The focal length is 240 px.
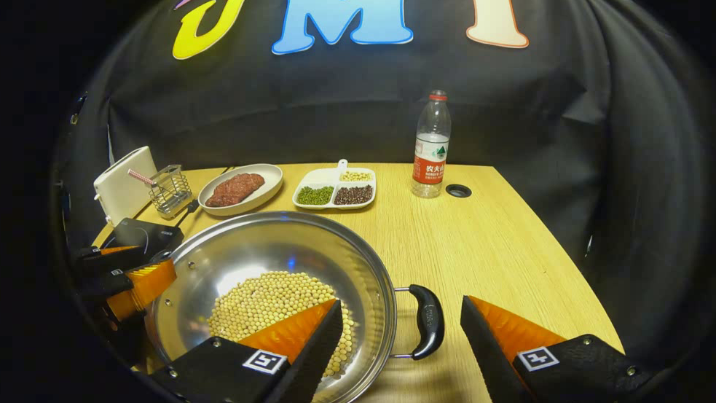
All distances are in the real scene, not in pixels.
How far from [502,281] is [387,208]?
239mm

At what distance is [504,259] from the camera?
273 mm

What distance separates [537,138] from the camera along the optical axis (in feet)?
1.50

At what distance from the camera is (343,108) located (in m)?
0.53

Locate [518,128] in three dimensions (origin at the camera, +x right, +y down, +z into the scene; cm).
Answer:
(39.4, -21.7, 46.2)

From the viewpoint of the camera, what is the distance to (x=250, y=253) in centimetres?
27.9

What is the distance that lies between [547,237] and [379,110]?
1.552 ft

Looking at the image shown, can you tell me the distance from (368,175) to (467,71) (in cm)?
36.6

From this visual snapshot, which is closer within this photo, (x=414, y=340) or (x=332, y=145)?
(x=414, y=340)

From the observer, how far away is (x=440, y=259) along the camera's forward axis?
0.29 meters

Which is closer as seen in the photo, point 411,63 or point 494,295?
point 494,295

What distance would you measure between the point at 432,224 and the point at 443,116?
0.688 feet

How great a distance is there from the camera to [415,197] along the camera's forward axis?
0.44 meters

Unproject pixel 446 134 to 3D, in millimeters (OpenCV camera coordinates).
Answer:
(148, -133, 365)

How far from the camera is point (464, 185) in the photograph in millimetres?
470

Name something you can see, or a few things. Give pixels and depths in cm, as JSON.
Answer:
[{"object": "worktop", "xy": [484, 245], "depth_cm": 30.3}]

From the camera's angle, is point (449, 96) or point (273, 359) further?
point (449, 96)

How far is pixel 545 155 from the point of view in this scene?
1.540 ft
